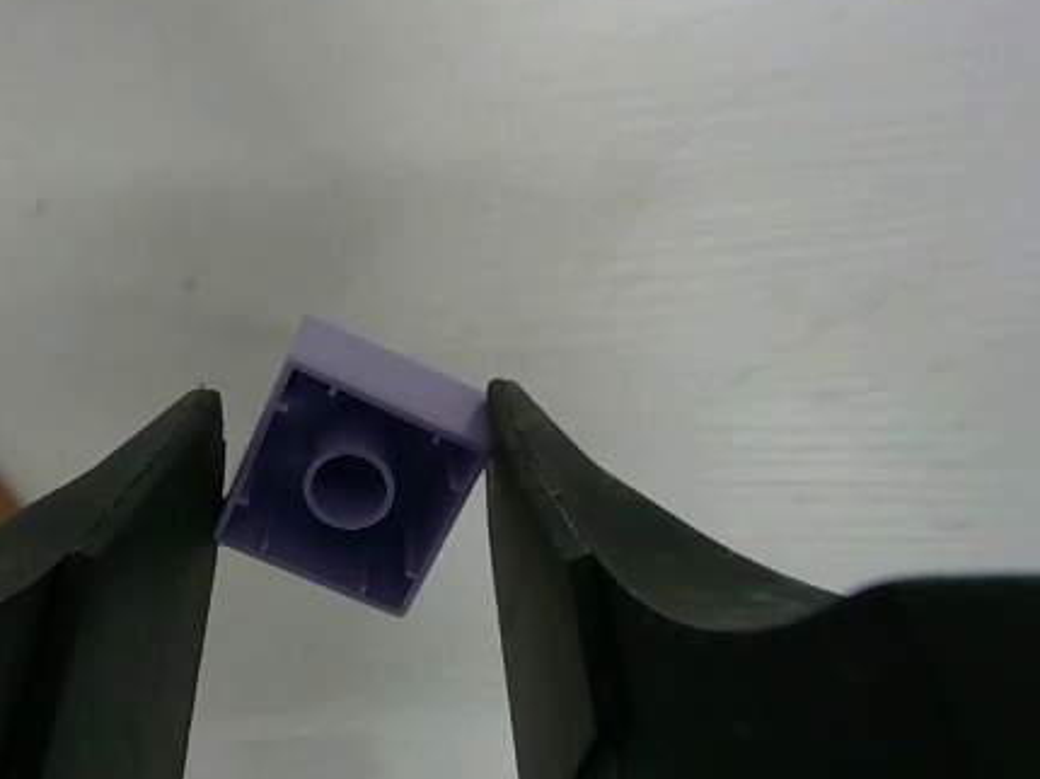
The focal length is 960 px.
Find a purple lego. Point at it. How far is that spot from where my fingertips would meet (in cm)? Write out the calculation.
Where the fingertips would meet: at (355, 406), depth: about 14.9 cm
Purple lego: at (371, 443), depth: about 13.8 cm
Ahead = object depth - fingertip depth = 13.8 - 14.9 = -1.1 cm
Right of the fingertips: about 0.3 cm
Down from the fingertips: about 0.4 cm
Straight-line distance = sqrt(ahead^2 + right^2 + down^2) = sqrt((-1.1)^2 + 0.3^2 + 0.4^2) = 1.2 cm
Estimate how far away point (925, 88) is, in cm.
18.5
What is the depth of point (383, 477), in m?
0.141
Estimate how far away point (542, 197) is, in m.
0.193
